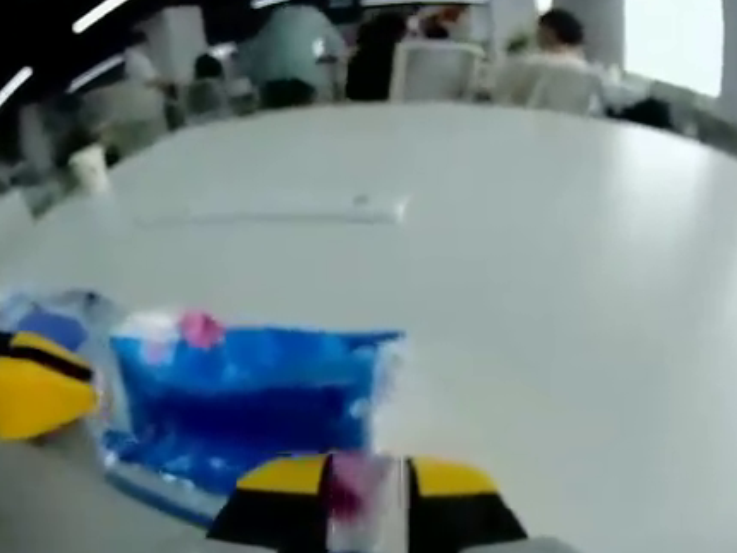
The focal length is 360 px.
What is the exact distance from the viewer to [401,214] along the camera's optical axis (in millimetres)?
295

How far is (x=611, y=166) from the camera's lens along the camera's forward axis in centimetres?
39.0

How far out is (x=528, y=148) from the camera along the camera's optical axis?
1.453 ft

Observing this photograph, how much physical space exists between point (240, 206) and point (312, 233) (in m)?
0.111

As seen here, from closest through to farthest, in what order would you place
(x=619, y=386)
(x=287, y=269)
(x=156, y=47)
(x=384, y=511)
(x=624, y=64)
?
(x=384, y=511), (x=619, y=386), (x=287, y=269), (x=624, y=64), (x=156, y=47)

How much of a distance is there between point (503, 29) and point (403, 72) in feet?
13.496

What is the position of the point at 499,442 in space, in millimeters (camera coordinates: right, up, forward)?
(54, -67, 130)

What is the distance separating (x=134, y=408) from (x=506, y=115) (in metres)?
0.730

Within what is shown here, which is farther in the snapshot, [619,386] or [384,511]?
[619,386]

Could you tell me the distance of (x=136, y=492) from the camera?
114 millimetres

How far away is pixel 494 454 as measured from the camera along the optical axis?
0.126 metres

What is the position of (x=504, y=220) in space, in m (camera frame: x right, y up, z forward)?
(0.110, 0.047, 0.279)

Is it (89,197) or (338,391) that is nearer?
(338,391)

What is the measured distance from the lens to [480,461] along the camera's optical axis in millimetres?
124

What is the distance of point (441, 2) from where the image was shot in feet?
13.700

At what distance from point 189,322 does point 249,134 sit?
604 millimetres

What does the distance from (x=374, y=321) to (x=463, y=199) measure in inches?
6.76

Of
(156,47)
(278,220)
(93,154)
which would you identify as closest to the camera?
(278,220)

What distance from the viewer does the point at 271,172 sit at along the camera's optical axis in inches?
16.85

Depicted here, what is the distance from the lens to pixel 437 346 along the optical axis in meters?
0.177

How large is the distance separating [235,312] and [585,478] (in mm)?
206

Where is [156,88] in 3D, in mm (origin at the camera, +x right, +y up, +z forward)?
(-1830, 1686, 2485)

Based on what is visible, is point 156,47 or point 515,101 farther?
point 156,47
